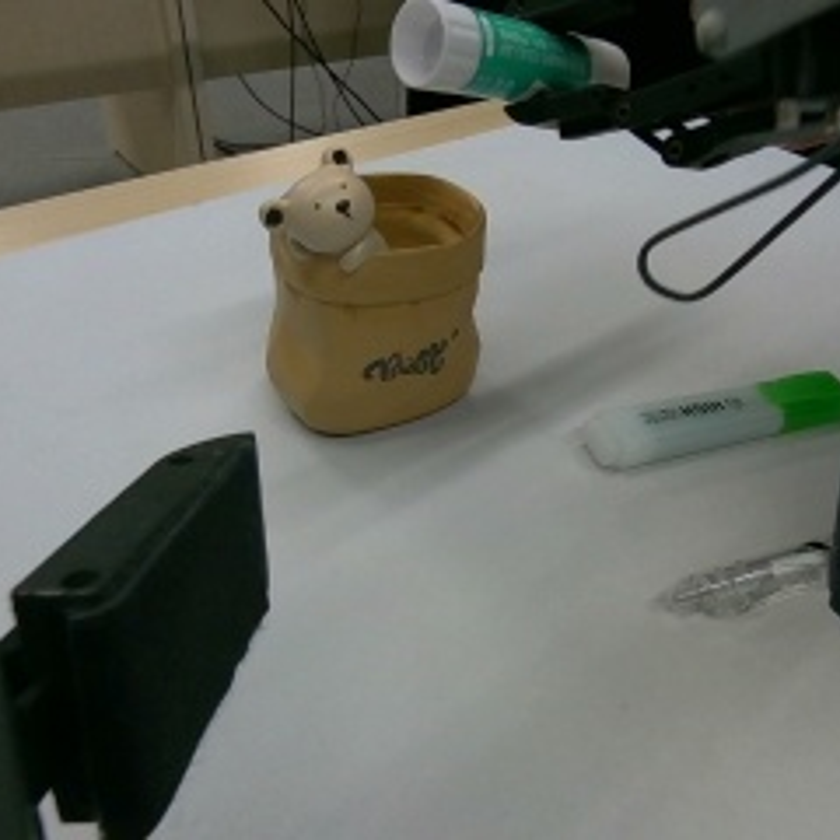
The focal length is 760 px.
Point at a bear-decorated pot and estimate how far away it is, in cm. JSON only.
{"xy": [376, 306], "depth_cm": 25.8}
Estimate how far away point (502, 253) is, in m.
0.416
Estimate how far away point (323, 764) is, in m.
0.197
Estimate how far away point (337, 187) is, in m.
0.232
